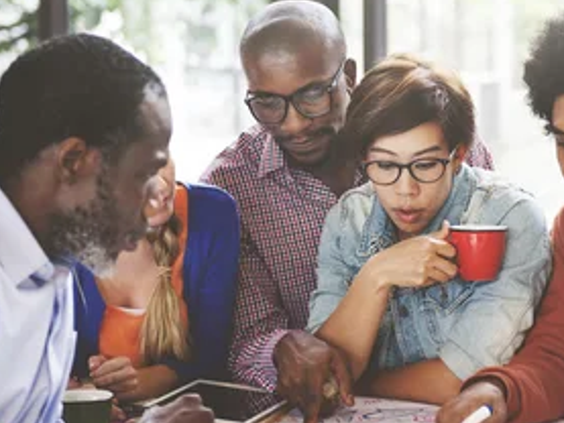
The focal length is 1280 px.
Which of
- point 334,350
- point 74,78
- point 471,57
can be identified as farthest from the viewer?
point 471,57

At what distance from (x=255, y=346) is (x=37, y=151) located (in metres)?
0.95

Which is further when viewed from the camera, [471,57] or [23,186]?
[471,57]

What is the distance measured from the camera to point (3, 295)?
1.82m

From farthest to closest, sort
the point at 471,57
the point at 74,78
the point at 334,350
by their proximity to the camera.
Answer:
1. the point at 471,57
2. the point at 334,350
3. the point at 74,78

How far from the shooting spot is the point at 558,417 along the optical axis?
242 centimetres

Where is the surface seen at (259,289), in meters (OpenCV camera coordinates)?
(-0.05, 0.17, 2.88)

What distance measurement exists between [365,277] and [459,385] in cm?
28

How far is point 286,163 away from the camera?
3.12 meters

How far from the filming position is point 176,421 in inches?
75.1

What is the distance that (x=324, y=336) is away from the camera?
8.54 feet

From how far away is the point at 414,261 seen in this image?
246cm

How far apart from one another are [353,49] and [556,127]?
1841mm

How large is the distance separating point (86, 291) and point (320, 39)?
830mm

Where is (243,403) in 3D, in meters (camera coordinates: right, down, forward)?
(-0.07, 0.38, 2.57)

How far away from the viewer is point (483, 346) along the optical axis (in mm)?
2494

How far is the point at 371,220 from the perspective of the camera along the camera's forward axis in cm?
271

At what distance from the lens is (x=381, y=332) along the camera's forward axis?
106 inches

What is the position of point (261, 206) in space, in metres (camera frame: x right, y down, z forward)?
(-0.05, -0.01, 3.09)

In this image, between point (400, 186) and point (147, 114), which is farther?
point (400, 186)

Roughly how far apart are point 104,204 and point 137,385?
0.80 m

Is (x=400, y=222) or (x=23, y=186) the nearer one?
(x=23, y=186)

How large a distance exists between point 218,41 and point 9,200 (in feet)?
10.1
